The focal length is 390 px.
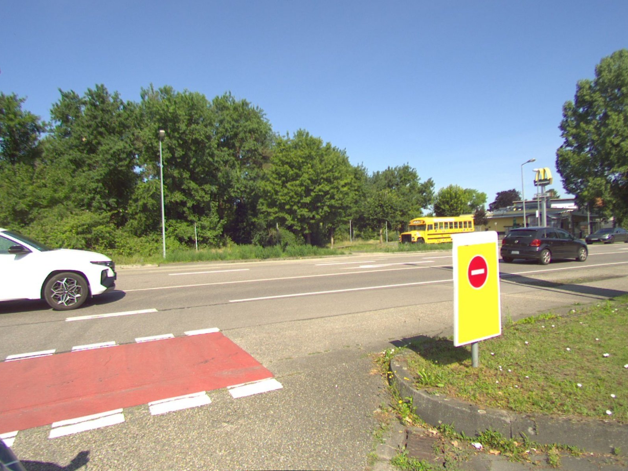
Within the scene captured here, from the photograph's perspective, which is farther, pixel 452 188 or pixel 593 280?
pixel 452 188

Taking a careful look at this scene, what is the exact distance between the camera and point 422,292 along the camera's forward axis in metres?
8.35

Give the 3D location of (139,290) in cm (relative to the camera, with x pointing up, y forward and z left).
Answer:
(-124, 889, 407)

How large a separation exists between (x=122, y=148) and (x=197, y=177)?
23.5ft

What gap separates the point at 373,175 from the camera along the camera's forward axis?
7379 centimetres

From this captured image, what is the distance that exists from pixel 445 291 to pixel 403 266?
5881 mm

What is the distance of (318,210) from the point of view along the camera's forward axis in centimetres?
2998

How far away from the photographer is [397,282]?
9.78m

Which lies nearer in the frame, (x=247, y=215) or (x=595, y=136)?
(x=247, y=215)

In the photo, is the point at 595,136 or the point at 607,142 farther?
the point at 595,136

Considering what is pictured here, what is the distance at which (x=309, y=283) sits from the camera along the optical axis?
9864mm

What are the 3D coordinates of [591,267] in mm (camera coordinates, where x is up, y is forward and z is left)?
(-1016, 13352, -9012)

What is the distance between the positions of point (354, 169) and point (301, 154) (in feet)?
36.7

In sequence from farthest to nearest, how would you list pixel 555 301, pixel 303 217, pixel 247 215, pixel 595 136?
pixel 595 136 → pixel 247 215 → pixel 303 217 → pixel 555 301

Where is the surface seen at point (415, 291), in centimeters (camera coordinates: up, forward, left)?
(-116, 840, -212)

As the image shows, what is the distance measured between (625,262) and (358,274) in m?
10.6

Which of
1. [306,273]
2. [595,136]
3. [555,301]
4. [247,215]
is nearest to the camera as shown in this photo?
[555,301]

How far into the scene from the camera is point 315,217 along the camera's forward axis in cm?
2944

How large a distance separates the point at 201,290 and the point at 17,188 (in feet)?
83.2

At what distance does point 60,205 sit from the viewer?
84.9ft

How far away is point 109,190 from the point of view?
104 ft

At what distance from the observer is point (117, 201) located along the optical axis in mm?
30935

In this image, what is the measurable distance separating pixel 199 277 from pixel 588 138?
64228 millimetres
